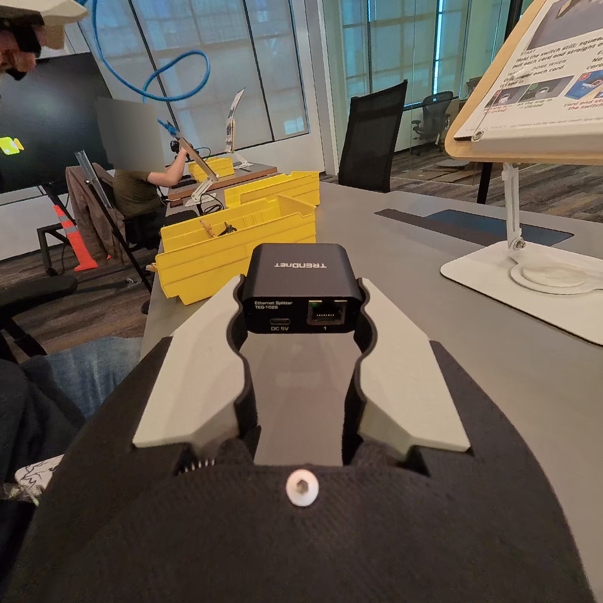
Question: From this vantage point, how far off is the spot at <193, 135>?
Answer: 175.3 in

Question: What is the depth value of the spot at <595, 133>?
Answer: 9.0 in

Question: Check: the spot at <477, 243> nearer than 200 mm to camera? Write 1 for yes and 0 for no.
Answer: 0

